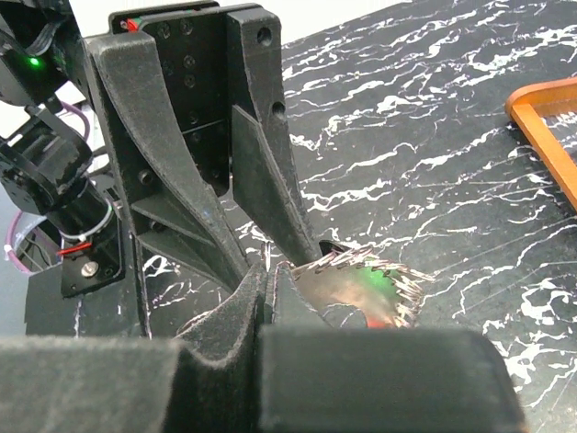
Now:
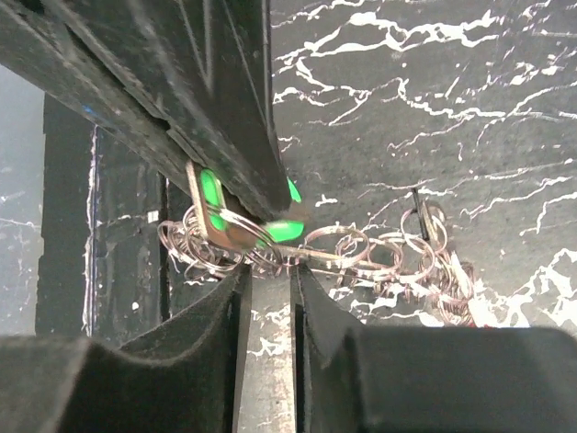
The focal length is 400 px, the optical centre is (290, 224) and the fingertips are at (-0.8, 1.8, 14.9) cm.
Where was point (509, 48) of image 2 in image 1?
[400, 197]
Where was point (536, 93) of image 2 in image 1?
[427, 221]
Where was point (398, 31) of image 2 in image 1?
[322, 199]
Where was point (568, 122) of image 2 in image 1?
[455, 235]
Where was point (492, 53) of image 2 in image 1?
[390, 202]
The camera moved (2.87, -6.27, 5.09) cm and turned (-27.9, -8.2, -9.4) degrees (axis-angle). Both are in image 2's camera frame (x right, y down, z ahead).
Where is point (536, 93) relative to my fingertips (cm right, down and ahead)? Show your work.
In image 1: (427, 221)
Lens distortion: small
With the camera's turn undone = (427, 221) rotated by (27.9, 8.2, 9.4) degrees = (534, 36)
Disparity in y = 36 - 93 = -57 px
Pixels from centre = 36 - 224 = -188 px
Depth = (focal length × move down - pixels from centre × move ahead) / disparity = (400 × (-6.27) - (-188) × 5.09) / (-57) = (-2508 - (-956.92)) / (-57) = -1551.08 / (-57) = 27.2 cm
Right of the camera ≈ 17.0 cm
Down from the camera ≈ -9.1 cm
Offset = (right, down, depth) - fingertips = (17.0, -9.1, 27.2) - (-0.8, 1.8, 14.9) = (17.8, -10.9, 12.3) cm
If I closed now, would that point be between the fingertips? no
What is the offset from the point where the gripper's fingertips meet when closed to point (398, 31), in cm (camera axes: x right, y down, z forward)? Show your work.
In image 1: (322, 199)
Lens distortion: small
With the camera's turn undone = (322, 199) rotated by (27.9, 8.2, 9.4) degrees = (415, -11)
Disparity in y = -11 - 31 = -42 px
Pixels from centre = -11 - 224 = -235 px
Depth = (focal length × move down - pixels from centre × move ahead) / disparity = (400 × (-6.27) - (-235) × 5.09) / (-42) = (-2508 - (-1196.15)) / (-42) = -1311.85 / (-42) = 31.2 cm
Right of the camera ≈ 8.5 cm
Down from the camera ≈ -15.2 cm
Offset = (right, down, depth) - fingertips = (8.5, -15.2, 31.2) - (-0.8, 1.8, 14.9) = (9.3, -17.0, 16.3) cm
If I closed now, would that point be between the fingertips? no
